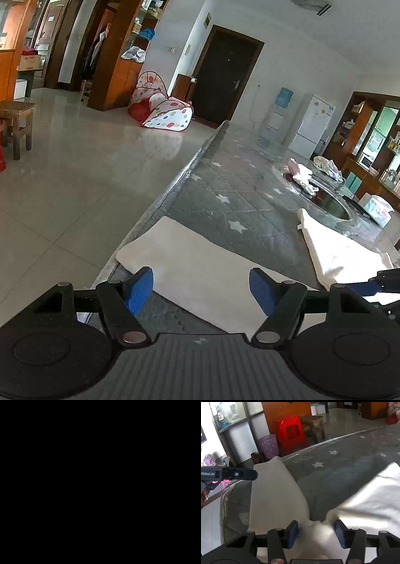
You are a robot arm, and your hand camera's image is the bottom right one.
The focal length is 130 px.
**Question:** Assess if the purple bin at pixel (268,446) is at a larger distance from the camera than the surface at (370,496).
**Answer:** yep

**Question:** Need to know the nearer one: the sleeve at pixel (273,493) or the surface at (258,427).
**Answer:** the sleeve at pixel (273,493)

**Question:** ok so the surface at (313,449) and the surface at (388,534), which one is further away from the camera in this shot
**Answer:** the surface at (313,449)

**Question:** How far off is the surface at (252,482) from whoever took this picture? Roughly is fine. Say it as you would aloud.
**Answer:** twenty-eight centimetres

